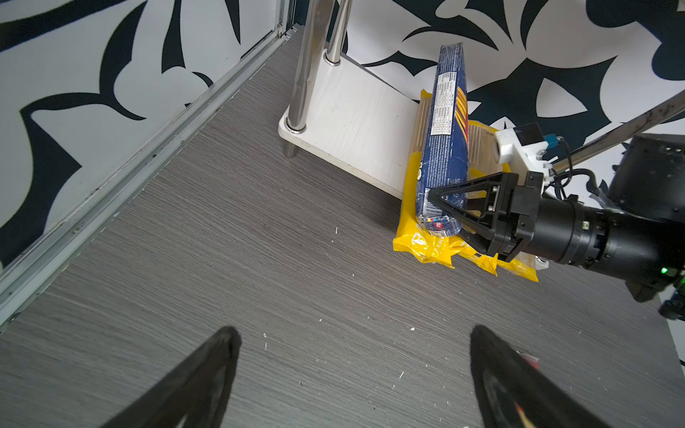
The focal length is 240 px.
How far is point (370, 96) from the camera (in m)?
0.41
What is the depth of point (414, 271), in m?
0.39
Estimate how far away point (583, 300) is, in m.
0.51
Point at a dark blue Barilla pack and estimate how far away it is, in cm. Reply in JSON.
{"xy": [443, 170], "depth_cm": 27.9}
